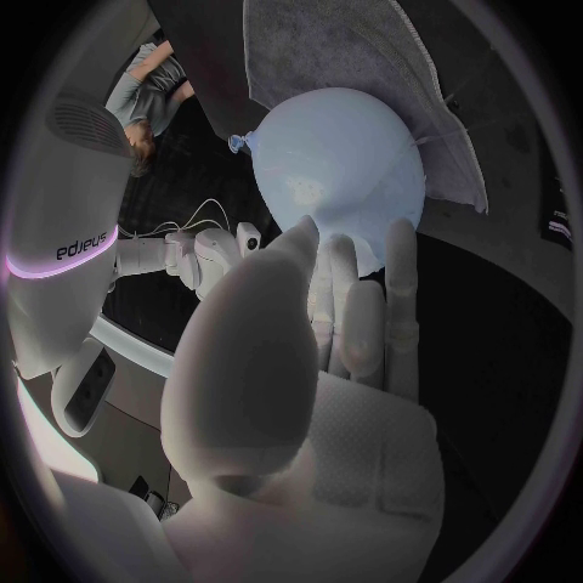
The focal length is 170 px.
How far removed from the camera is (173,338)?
129.1cm

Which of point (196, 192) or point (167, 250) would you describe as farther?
point (196, 192)

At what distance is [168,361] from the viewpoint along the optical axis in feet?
4.156

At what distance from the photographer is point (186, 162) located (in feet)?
2.845

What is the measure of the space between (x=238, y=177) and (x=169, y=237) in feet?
2.500

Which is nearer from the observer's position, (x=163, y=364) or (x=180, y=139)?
(x=180, y=139)

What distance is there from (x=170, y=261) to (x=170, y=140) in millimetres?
989

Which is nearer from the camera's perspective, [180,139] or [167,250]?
[167,250]

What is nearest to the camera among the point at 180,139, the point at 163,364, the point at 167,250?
the point at 167,250

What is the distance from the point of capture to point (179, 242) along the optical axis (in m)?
0.412

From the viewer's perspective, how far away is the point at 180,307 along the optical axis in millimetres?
1226

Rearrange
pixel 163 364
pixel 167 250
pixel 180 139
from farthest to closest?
1. pixel 163 364
2. pixel 180 139
3. pixel 167 250

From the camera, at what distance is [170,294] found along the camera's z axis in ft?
3.834

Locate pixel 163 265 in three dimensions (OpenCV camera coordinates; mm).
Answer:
(-399, -65, 411)

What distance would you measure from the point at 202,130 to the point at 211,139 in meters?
0.096

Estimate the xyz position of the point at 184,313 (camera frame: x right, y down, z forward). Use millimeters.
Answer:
(-955, 155, 1250)

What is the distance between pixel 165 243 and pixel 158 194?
86.6 cm

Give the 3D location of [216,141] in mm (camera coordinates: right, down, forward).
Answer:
(-526, -825, 880)

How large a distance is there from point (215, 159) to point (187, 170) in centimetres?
21.0

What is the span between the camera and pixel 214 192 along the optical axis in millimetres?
992

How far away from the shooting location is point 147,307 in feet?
3.753

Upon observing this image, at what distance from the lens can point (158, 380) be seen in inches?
44.28

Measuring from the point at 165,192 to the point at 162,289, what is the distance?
639 mm
